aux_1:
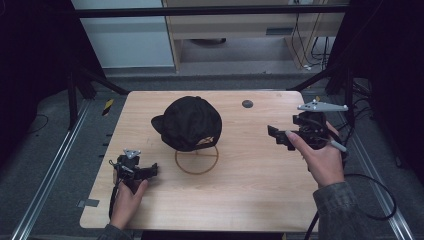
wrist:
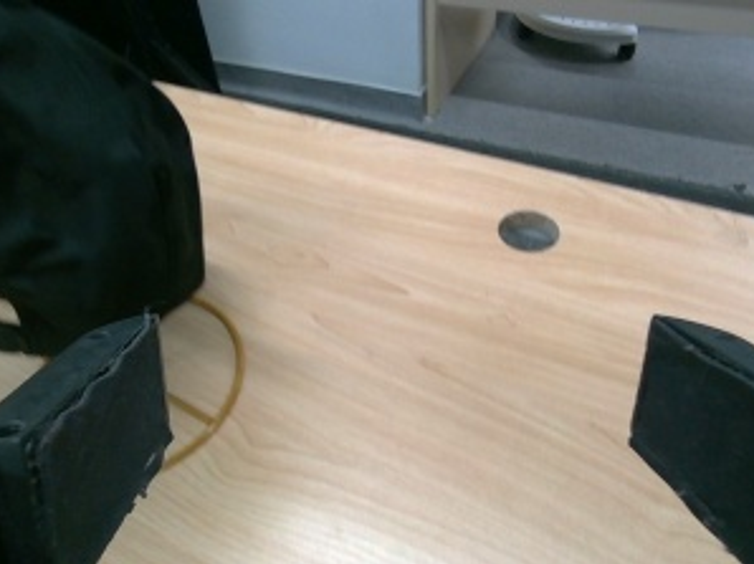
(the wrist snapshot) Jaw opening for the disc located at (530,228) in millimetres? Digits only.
49
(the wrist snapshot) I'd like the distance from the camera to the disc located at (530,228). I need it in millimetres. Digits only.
470
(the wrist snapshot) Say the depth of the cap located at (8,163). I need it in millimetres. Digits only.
208
